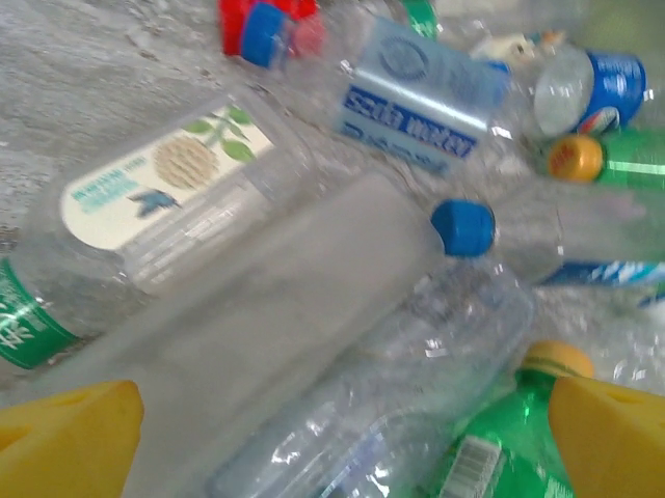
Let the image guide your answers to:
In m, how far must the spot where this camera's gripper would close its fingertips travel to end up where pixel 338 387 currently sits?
0.061

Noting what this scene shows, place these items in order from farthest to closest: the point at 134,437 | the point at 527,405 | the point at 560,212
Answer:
the point at 560,212 > the point at 527,405 > the point at 134,437

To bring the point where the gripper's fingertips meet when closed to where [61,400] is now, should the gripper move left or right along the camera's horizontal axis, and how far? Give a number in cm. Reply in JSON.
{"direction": "left", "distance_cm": 5.6}

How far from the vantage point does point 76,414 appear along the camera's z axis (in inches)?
2.88

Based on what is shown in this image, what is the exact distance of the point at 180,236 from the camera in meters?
0.146

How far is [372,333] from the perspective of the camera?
169 millimetres

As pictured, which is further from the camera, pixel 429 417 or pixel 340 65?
pixel 340 65

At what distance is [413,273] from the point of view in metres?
0.168

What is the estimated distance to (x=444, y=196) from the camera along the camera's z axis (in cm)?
25.9

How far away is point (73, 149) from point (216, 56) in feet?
0.337

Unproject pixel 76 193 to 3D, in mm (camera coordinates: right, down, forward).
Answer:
(-91, -20, 140)

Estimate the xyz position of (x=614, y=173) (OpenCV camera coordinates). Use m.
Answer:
(0.170, -0.047, 0.248)

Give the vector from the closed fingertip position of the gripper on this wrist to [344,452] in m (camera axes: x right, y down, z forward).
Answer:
(0.001, 0.037, 0.050)

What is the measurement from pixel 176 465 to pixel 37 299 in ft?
0.240

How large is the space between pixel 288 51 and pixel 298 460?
0.662ft

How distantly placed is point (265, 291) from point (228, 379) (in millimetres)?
33

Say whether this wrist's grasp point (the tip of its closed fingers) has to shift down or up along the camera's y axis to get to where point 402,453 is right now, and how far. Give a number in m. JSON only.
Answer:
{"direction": "down", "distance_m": 0.040}

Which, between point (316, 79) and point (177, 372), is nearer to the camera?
point (177, 372)

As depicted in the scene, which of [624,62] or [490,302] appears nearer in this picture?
[490,302]

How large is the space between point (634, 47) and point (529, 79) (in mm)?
109

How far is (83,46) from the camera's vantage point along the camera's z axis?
0.754 feet

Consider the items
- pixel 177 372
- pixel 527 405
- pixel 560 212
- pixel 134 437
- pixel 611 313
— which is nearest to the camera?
pixel 134 437

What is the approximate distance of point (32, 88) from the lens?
21.2cm

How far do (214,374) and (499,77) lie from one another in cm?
21.6

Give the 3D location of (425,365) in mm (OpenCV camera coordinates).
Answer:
(34, 46, 160)

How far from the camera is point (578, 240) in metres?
0.202

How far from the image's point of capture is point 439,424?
15.6 centimetres
